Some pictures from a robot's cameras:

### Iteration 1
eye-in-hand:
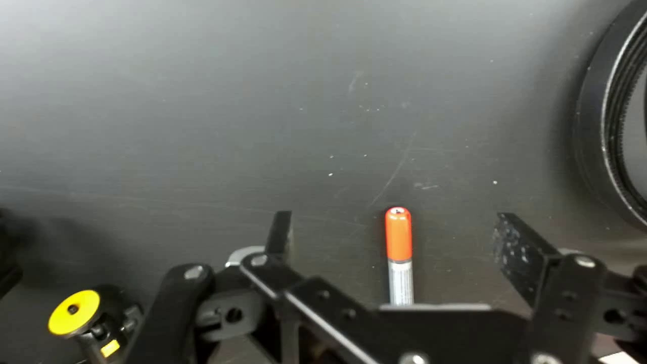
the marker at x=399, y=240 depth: 26.6 centimetres
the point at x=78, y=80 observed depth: 24.6 centimetres
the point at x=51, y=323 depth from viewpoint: 25.8 centimetres

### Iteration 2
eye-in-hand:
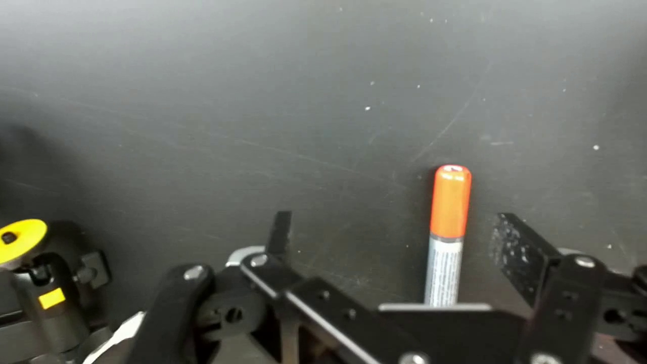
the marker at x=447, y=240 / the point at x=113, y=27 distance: 21.0 centimetres
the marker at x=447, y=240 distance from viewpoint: 19.4 centimetres
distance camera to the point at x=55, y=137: 21.9 centimetres
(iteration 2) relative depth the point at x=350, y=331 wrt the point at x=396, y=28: -10.7 centimetres

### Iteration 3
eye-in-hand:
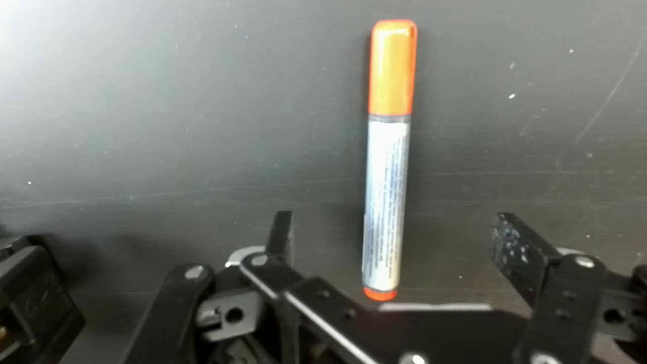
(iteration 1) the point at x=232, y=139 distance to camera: 26.1 centimetres
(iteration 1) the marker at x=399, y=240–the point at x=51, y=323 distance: 25.0 centimetres
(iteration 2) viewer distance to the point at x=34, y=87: 21.1 centimetres
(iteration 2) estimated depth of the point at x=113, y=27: 19.8 centimetres
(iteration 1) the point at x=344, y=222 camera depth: 28.4 centimetres
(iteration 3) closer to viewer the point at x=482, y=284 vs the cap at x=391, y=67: the cap at x=391, y=67
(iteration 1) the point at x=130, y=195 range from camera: 27.4 centimetres
